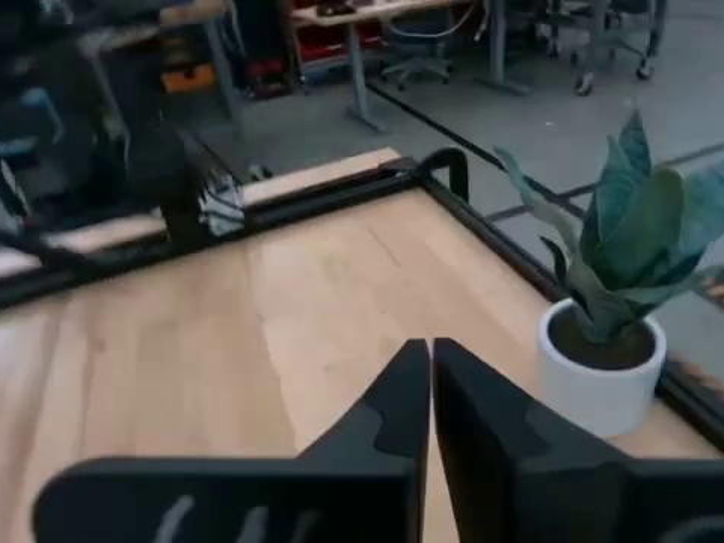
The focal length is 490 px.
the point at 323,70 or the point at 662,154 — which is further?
the point at 323,70

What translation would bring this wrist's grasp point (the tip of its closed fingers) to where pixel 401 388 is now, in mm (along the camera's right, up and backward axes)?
(-8, 1, 31)

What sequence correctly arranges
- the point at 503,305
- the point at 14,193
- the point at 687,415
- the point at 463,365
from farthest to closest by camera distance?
the point at 14,193 → the point at 503,305 → the point at 687,415 → the point at 463,365

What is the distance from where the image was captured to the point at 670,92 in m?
3.247

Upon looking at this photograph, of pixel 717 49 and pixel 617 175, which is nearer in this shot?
pixel 617 175

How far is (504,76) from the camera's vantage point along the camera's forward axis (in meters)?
3.905

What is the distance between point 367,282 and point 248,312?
5.83 inches

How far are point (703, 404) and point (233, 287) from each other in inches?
20.37

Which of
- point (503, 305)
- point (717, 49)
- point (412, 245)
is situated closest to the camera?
point (503, 305)

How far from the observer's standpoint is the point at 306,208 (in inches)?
29.60

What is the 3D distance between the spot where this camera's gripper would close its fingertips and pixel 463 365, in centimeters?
2.1

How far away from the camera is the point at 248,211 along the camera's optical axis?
29.86 inches

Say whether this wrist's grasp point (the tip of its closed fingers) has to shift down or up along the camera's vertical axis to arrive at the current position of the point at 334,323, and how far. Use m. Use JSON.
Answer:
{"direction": "down", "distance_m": 0.039}

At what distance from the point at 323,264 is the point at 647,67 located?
388.1 centimetres

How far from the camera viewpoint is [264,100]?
14.196ft

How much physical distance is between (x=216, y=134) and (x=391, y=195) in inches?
131.14

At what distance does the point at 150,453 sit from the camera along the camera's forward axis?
1.458 ft

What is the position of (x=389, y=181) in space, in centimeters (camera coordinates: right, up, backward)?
(4.5, 14.3, -78.0)

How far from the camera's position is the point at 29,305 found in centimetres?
67.5

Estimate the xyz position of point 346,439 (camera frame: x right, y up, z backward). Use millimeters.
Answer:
(-2, -22, -62)

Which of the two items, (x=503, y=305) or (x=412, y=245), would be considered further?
(x=412, y=245)

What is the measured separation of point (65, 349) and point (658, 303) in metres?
0.614

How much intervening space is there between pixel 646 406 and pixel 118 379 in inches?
20.06

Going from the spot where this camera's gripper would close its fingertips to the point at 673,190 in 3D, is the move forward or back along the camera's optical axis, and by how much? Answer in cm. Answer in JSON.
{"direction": "forward", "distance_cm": 16.0}

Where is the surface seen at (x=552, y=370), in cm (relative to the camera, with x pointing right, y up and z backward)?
(15.0, -7.7, -37.7)

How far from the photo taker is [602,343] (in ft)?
1.214

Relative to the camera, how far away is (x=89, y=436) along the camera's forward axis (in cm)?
47.2
